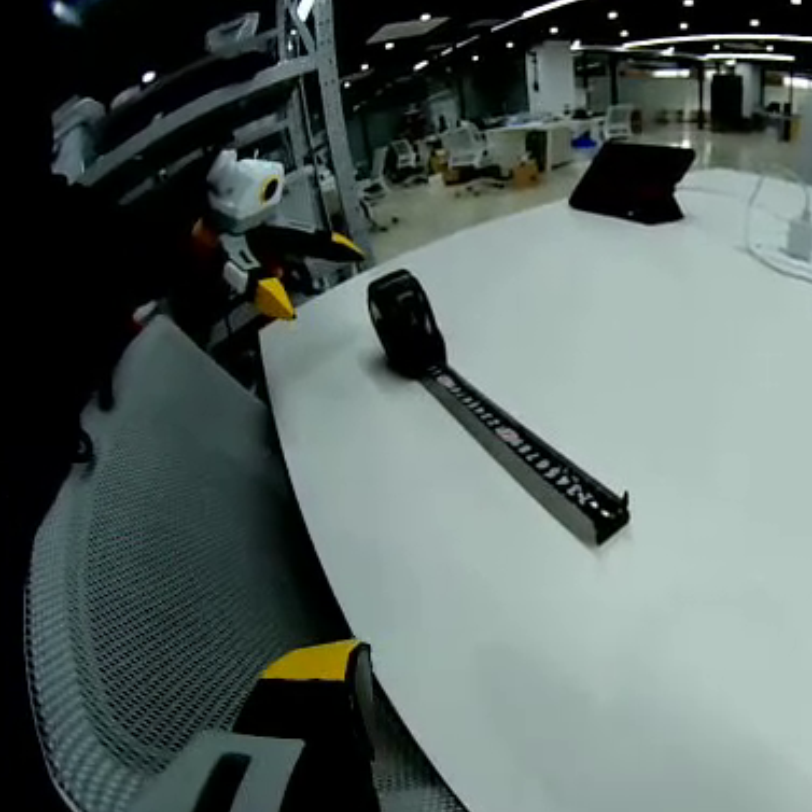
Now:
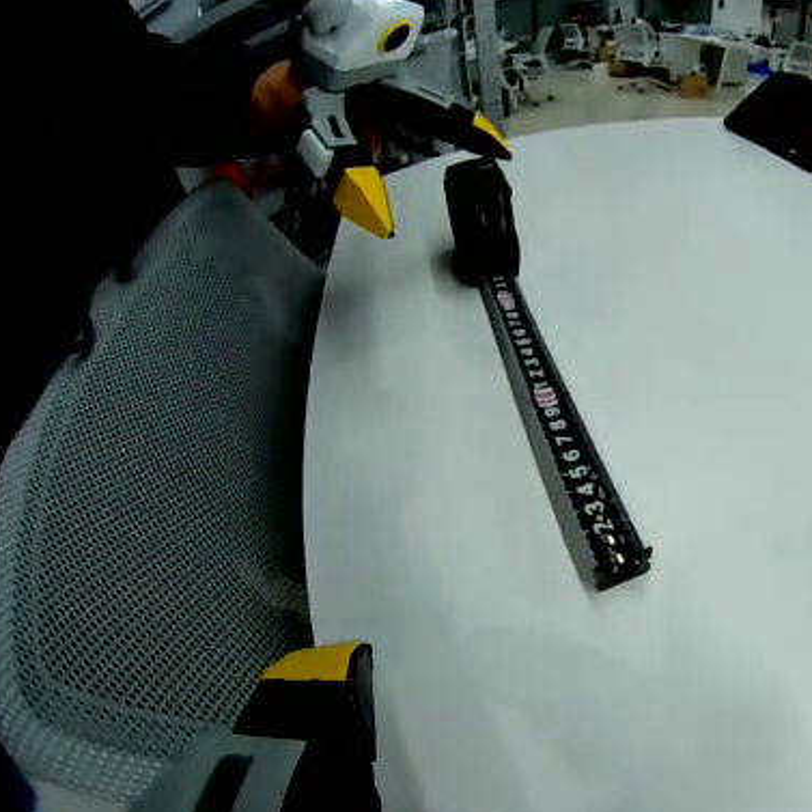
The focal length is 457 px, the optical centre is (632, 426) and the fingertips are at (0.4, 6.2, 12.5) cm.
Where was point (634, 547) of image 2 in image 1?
[613, 501]
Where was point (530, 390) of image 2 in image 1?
[494, 434]
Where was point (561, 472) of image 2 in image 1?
[542, 477]
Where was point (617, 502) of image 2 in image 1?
[589, 480]
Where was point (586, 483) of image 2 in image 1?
[562, 477]
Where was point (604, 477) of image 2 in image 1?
[573, 468]
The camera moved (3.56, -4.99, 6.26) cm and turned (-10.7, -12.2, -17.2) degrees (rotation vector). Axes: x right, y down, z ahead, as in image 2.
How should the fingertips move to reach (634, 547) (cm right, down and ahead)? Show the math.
In image 1: (613, 501)
Lens distortion: small
Corrected for the turn = (613, 501) rotated by (10.7, 12.2, 17.2) degrees = (701, 422)
Shift in y = 422 - 547 = -125 px
Pixels from centre = 422 - 426 = -4 px
Depth = (focal length * move down - pixels from centre * move ahead) / shift = (457 * (-4.99) - (-4) * 6.26) / (-125) = (-2280.43 - (-25.04)) / (-125) = -2255.39 / (-125) = 18.0 cm
Right of the camera = (x - centre x) * depth / focal length = (634 - 632) * 18.0 / 457 = 0.1 cm
Down from the camera = (y - centre y) * depth / focal length = (547 - 426) * 18.0 / 457 = 4.8 cm
From the fingertips = (right, down, depth) - fingertips = (0.1, 4.8, 18.0) - (0.4, 6.2, 12.5) = (-0.3, -1.4, 5.5) cm
Between the fingers? no
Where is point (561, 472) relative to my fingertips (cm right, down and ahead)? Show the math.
In image 1: (542, 477)
Lens distortion: small
Corrected for the turn = (542, 477) rotated by (10.7, 12.2, 17.2) degrees = (641, 378)
Shift in y = 378 - 472 = -94 px
Pixels from centre = 378 - 426 = -48 px
Depth = (focal length * move down - pixels from centre * move ahead) / shift = (457 * (-4.99) - (-48) * 6.26) / (-94) = (-2280.43 - (-300.48)) / (-94) = -1979.95 / (-94) = 21.1 cm
Right of the camera = (x - centre x) * depth / focal length = (561 - 632) * 21.1 / 457 = -3.3 cm
Down from the camera = (y - centre y) * depth / focal length = (472 - 426) * 21.1 / 457 = 2.1 cm
From the fingertips = (right, down, depth) - fingertips = (-3.3, 2.1, 21.1) - (0.4, 6.2, 12.5) = (-3.7, -4.1, 8.6) cm
Between the fingers? no
